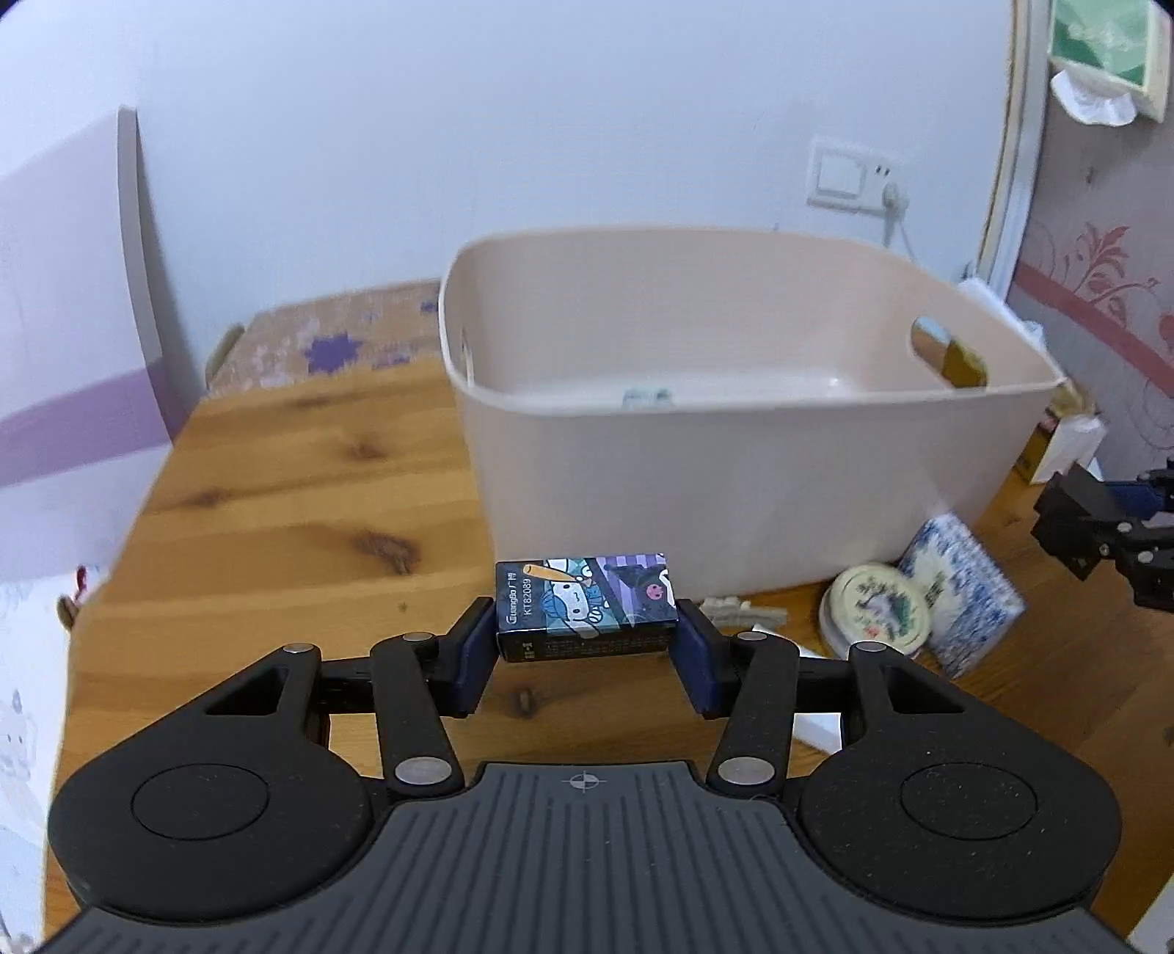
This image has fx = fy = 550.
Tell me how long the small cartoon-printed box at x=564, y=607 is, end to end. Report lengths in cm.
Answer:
4.6
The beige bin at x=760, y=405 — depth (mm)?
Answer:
156
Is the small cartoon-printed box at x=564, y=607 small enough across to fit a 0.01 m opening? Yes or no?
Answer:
No.
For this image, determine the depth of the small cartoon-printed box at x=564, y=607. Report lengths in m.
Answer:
0.140
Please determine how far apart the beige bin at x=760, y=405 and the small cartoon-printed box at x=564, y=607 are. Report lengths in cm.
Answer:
8.1
